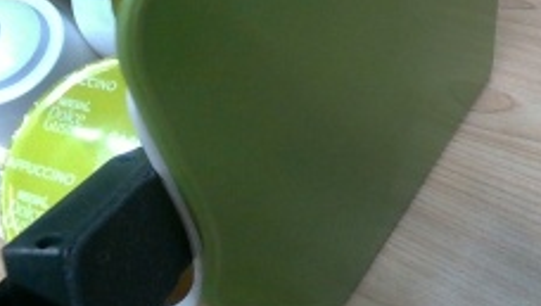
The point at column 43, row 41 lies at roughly 15 cm from the camera.
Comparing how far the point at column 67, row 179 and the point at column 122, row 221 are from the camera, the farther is the point at column 67, row 179.
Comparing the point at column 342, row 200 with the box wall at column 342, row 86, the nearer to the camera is the box wall at column 342, row 86.
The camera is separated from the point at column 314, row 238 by 13 cm.
